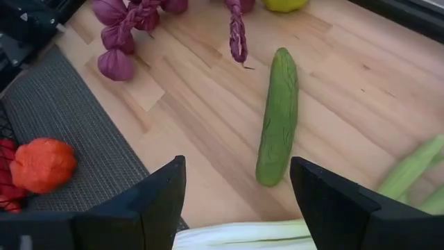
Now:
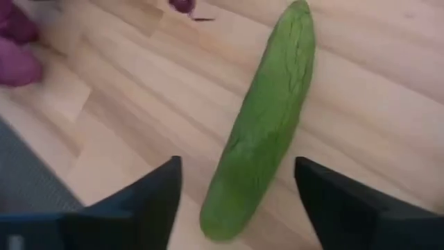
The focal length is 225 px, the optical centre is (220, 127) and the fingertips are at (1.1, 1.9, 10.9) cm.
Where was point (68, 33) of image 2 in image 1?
[155, 53]
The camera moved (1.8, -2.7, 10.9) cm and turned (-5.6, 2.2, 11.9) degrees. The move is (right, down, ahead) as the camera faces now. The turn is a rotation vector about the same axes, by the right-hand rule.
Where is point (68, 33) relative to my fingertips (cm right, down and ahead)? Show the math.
Match in image 1: (155, 53)
Lens distortion: small
Without the rotation = (155, 53) rotated by (5.6, -2.2, -11.9) degrees = (126, 44)
Disparity in x = 126 - 68 = 58 px
Pixels from centre = 126 - 220 = -94 px
Depth = (focal length * move right - pixels from centre * move ahead) / disparity = (225 * 1.8 - (-94) * 10.9) / 58 = (405 - (-1024.6)) / 58 = 1429.6 / 58 = 24.6 cm
Right of the camera ≈ -16.8 cm
Down from the camera ≈ -10.3 cm
From the fingertips = (right, down, depth) - fingertips = (-16.8, -10.3, 24.6) - (1.1, 1.9, 10.9) = (-17.9, -12.2, 13.7) cm
Between the fingers? no
